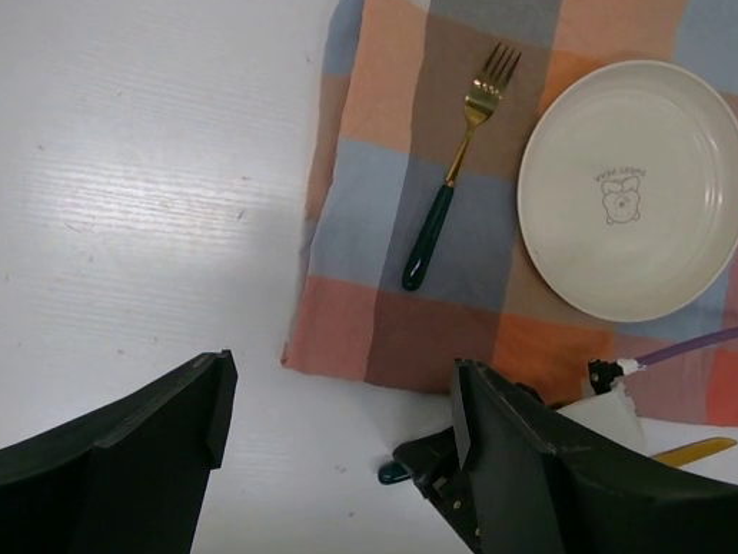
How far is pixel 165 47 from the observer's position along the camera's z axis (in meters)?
0.389

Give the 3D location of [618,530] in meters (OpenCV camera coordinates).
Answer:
(0.026, 0.026, 0.057)

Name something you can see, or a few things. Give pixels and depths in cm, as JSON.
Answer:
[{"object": "plate", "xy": [634, 188], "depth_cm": 45.8}, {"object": "fork", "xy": [435, 228], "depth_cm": 42.9}]

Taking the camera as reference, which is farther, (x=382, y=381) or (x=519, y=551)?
(x=382, y=381)

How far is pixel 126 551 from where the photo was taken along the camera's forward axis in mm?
89

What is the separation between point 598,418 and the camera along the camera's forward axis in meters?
0.365

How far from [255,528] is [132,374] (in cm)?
15.6

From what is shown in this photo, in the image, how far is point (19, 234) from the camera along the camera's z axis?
38.2 centimetres

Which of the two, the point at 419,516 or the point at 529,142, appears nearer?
the point at 529,142

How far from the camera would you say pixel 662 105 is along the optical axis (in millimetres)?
452

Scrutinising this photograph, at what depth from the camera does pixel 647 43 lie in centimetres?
44.6

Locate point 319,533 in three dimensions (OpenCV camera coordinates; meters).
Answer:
(-0.040, 0.208, 0.443)

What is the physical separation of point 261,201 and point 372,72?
12.0cm

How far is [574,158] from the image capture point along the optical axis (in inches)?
17.55

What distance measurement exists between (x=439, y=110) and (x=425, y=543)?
1.146ft

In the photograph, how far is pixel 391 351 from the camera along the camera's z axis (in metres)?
0.435

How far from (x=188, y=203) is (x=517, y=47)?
0.268 metres

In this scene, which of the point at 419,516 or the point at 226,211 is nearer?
the point at 226,211
